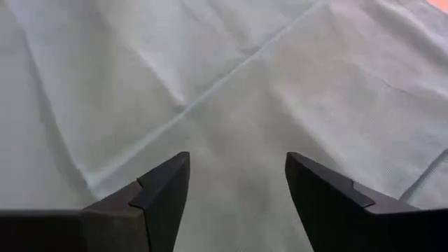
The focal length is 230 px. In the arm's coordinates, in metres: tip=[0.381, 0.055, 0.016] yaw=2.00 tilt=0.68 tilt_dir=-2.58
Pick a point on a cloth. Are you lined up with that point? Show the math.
Cloth: pixel (240, 81)
Going straight down, the gripper lands at: (246, 170)
Gap right in the image ≈ -0.002 m
Gap up in the image ≈ 0.057 m
Image right, in the arm's axes = (cos(yaw), sin(yaw)) = (cos(2.00), sin(2.00)) = (-0.416, 0.909)
Image up, in the arm's axes = (-sin(yaw), cos(yaw)) = (-0.909, -0.416)
Move = gap right · image right + gap up · image up = -0.002 · (-0.416, 0.909) + 0.057 · (-0.909, -0.416) = (-0.051, -0.026) m
Target = tip + move = (0.381, 0.055) + (-0.051, -0.026) = (0.330, 0.029) m
Distance to move = √((-0.051)² + (-0.026)²) = 0.057 m
Lined up (within 0.02 m)? 0.057 ≥ 0.02, so no
